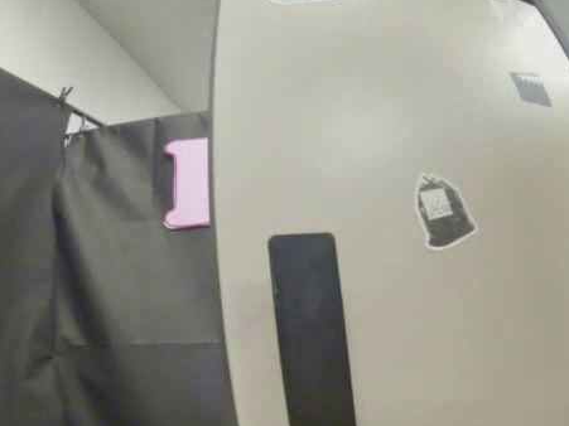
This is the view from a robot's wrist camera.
Looking through the camera, the spot at [168, 241] is about 45.4 in away.
The camera is separated from the spot at [44, 316] by 37.7 in.
The spot at [54, 364] sits 35.4 in from the camera.
The straight-line distance between the spot at [144, 35] and the spot at [44, 316] is 95.3 in.
The spot at [152, 231] and the spot at [144, 35] differ in depth, and the closer of them is the spot at [152, 231].
In this photo, of the spot at [53, 410] and the spot at [90, 260], the more distant one is the spot at [90, 260].
The distance of the spot at [90, 260] from the spot at [54, 364] is about 14.1 in.
